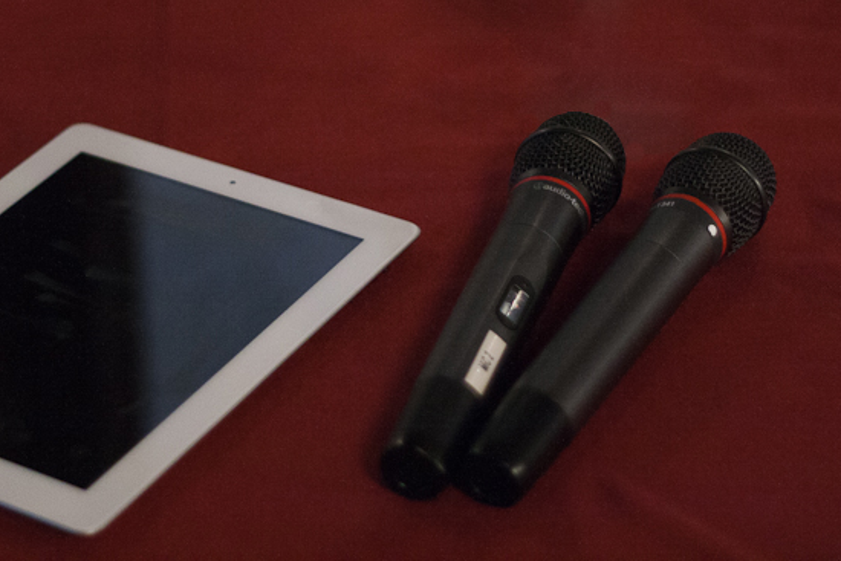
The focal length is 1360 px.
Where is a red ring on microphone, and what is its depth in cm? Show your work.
Location: (564, 185)
Endpoints: (526, 178), (592, 213)
Span in the image = √((592 - 526)² + (213 - 178)²) = 75 px
True span ≈ 3.2 cm
Distance from the camera = focal length × true span / span in the image = 1360 × 3.2 / 75 = 58.0 cm
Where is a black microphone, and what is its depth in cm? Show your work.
Location: (503, 294)
Endpoints: (399, 492), (595, 116)
Span in the image = √((595 - 399)² + (492 - 116)²) = 424 px
True span ≈ 16.9 cm
Distance from the camera = focal length × true span / span in the image = 1360 × 16.9 / 424 = 54.2 cm
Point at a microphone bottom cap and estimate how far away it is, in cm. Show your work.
Location: (514, 448)
Endpoints: (471, 496), (555, 402)
Span in the image = √((555 - 471)² + (496 - 402)²) = 126 px
True span ≈ 4.6 cm
Distance from the camera = focal length × true span / span in the image = 1360 × 4.6 / 126 = 49.7 cm
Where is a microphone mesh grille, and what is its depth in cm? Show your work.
Location: (725, 181)
Endpoints: (684, 152), (768, 208)
Span in the image = √((768 - 684)² + (208 - 152)²) = 101 px
True span ≈ 4.2 cm
Distance from the camera = focal length × true span / span in the image = 1360 × 4.2 / 101 = 56.6 cm
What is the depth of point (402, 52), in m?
0.728
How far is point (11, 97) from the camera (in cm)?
71.3
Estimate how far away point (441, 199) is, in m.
0.643
